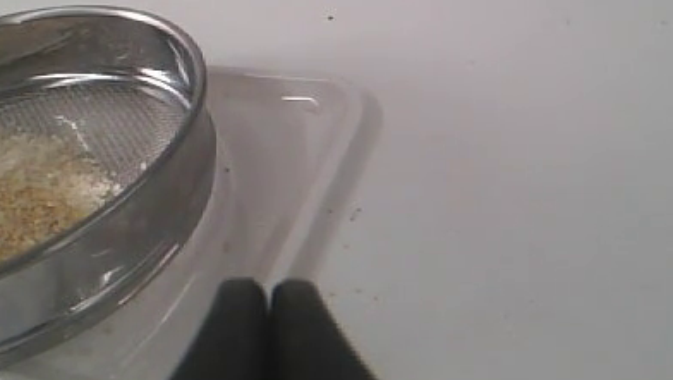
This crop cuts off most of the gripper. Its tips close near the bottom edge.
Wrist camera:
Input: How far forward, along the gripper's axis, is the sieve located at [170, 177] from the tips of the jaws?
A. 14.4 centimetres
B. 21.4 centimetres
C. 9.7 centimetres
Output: B
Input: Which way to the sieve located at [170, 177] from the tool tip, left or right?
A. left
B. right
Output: A
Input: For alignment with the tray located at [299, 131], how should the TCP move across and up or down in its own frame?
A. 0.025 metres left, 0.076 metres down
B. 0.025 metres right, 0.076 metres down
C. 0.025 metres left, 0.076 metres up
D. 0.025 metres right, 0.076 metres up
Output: B
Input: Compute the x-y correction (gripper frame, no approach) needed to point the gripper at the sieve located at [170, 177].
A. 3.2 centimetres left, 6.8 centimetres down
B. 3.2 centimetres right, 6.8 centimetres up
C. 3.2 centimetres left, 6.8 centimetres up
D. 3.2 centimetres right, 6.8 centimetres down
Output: A
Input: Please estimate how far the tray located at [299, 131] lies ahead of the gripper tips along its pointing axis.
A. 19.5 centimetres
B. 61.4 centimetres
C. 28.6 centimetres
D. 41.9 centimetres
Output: C
